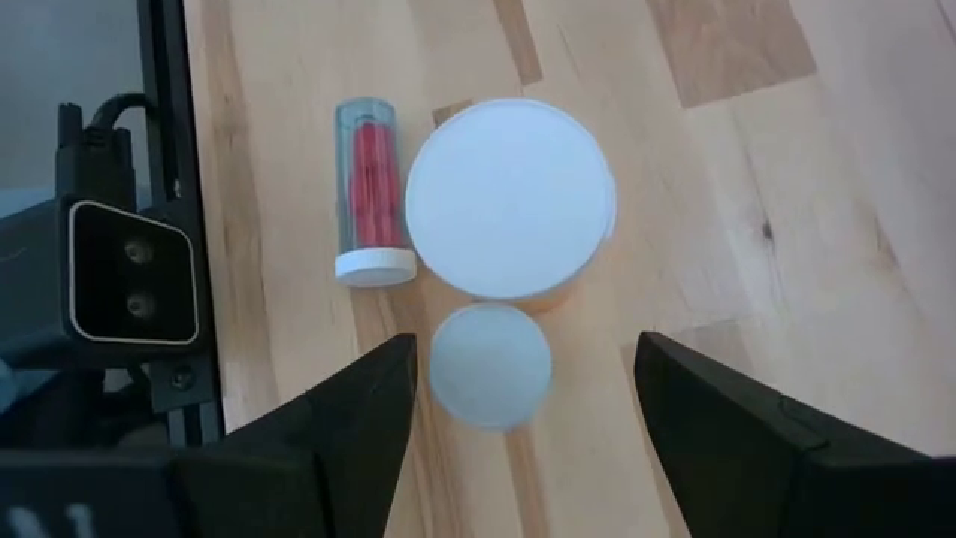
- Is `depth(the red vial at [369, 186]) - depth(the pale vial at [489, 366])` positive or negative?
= positive
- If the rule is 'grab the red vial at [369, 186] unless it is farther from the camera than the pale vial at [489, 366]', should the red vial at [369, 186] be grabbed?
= no
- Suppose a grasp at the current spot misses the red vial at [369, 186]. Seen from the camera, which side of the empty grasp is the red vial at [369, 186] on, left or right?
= left
